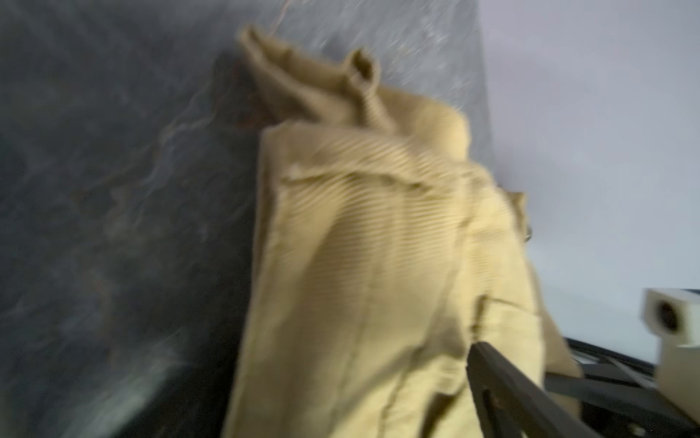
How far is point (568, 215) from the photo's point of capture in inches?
15.72

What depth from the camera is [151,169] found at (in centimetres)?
7.5

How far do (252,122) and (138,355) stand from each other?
0.269ft

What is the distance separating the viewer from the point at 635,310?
0.430 meters

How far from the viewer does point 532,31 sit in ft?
0.980

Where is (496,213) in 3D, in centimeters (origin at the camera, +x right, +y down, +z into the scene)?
(5.9, -0.1, 9.9)

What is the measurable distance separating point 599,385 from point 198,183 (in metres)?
0.240

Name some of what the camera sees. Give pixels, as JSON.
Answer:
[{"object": "cloth", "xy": [360, 265]}]

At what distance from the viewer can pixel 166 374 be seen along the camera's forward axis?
0.082 metres

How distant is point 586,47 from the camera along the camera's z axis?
286mm

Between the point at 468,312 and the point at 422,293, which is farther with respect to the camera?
the point at 468,312

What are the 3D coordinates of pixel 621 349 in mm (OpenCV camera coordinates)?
(548, 254, 494)

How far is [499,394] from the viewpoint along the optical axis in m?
0.074

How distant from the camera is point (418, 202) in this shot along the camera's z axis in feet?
0.236

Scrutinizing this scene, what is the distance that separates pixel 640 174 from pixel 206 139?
0.501m

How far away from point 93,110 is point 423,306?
0.364ft

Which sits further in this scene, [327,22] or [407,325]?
[327,22]

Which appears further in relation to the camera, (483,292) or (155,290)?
(483,292)
